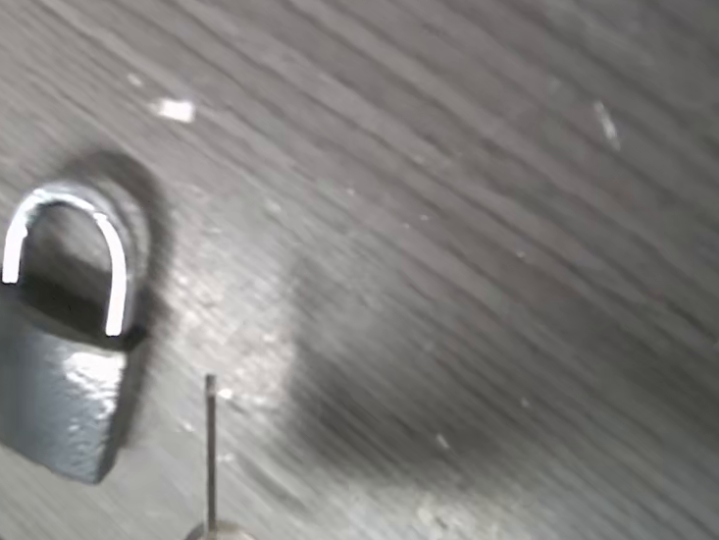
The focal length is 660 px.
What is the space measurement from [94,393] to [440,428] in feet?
0.19

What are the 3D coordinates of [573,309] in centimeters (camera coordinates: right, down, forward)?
(2.8, 0.5, 10.1)

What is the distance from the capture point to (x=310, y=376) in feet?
0.37

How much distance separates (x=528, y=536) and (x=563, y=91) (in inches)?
2.49

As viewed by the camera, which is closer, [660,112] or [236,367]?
[660,112]

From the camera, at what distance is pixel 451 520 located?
0.375 feet

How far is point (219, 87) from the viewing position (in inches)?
3.97

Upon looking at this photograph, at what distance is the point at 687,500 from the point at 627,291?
0.03m

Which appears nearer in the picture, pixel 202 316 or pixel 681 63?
pixel 681 63

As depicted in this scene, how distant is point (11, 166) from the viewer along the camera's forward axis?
112mm

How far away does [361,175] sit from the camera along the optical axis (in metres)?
0.10

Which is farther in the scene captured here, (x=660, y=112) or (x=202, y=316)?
(x=202, y=316)

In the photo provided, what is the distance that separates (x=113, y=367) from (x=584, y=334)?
0.07 meters

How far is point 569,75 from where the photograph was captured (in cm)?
9.2

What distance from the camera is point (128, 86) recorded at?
103 mm

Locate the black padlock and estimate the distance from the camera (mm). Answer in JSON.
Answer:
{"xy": [61, 350], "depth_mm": 107}

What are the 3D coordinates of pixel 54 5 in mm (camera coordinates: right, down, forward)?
(-51, -42, 101)

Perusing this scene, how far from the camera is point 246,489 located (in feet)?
0.40
